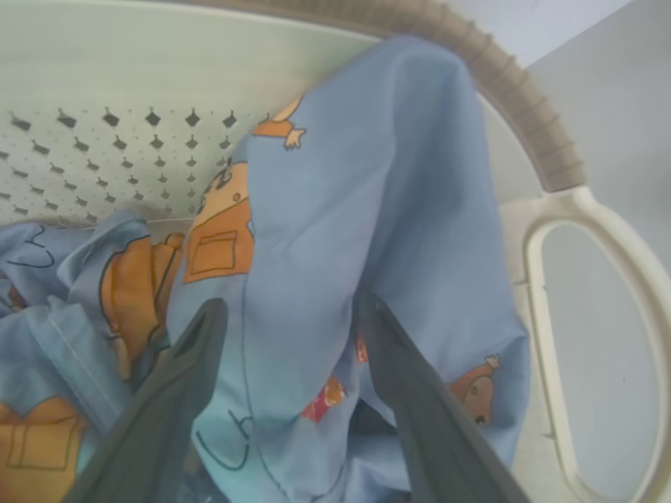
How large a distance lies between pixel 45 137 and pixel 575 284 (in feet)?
1.43

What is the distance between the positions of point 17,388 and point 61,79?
0.304 feet

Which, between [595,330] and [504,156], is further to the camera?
[595,330]

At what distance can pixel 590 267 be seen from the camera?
38.0cm

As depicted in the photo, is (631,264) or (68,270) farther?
(68,270)

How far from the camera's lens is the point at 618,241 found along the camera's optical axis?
0.10 meters

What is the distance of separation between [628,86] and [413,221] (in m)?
0.53

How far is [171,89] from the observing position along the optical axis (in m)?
0.10

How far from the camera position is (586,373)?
1.167 feet

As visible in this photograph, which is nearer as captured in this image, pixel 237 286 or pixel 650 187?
pixel 237 286

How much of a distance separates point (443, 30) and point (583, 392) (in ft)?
1.28

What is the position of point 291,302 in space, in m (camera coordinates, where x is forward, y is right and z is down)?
(0.097, -0.013, 0.015)

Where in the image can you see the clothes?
(379, 175)

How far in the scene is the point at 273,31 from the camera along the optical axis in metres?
0.09

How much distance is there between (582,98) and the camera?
415 mm

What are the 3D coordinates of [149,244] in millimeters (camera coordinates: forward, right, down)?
(147, -84, -3)

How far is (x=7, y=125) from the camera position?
0.09 m

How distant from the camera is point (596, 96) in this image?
0.43 m
